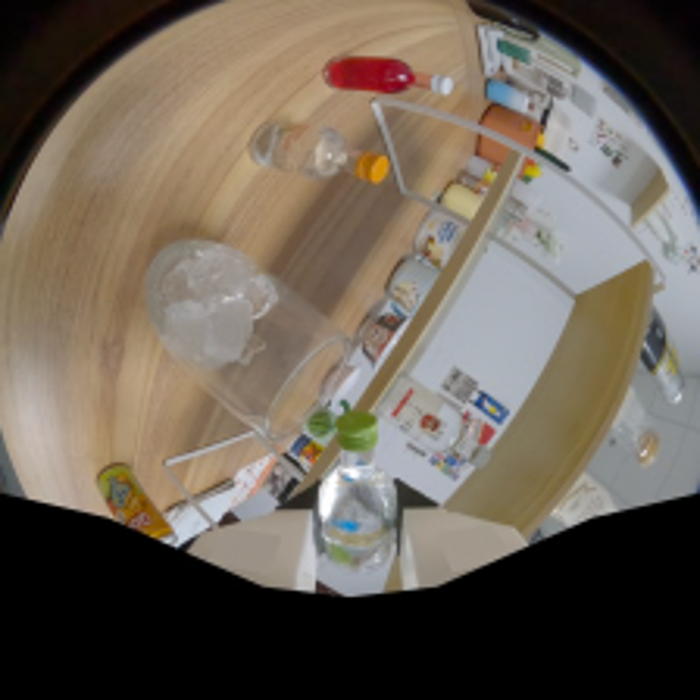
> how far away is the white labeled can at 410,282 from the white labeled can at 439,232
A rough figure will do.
Roughly 0.13m in a straight line.
